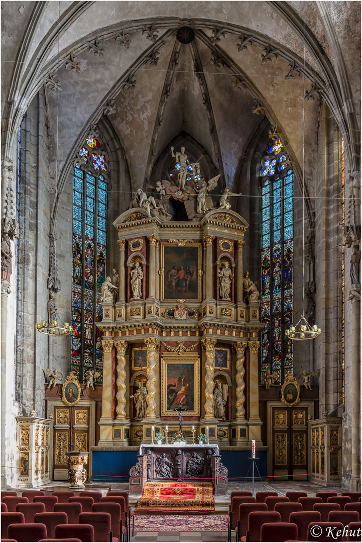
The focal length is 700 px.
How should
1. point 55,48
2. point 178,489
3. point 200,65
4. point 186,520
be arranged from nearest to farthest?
point 186,520, point 178,489, point 55,48, point 200,65

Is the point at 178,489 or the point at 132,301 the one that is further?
the point at 132,301

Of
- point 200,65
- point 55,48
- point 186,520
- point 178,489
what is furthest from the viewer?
point 200,65

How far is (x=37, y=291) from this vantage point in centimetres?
2384

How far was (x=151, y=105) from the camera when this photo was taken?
28.4 m

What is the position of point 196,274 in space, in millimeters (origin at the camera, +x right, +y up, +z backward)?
(566, -119, -25297)

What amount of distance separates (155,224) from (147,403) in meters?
6.41

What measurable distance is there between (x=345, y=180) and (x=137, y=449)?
11.1m

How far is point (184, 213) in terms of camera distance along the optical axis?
29812mm

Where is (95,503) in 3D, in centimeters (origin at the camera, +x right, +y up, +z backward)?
(-123, -333, -998)

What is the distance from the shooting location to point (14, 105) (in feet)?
66.3

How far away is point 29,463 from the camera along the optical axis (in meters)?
21.1

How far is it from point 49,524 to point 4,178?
41.8ft

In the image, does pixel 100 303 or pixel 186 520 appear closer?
pixel 186 520

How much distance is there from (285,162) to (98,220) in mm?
8037

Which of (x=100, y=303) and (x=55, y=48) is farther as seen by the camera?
(x=100, y=303)

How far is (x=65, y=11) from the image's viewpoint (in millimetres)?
20828

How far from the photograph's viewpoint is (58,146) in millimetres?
26672

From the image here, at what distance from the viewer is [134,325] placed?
2444cm

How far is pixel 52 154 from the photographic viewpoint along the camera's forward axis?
26.5 metres

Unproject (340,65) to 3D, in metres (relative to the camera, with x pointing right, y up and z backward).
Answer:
(4.56, 5.87, -19.84)

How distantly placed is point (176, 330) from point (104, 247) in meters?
6.22

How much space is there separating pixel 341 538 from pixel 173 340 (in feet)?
54.9
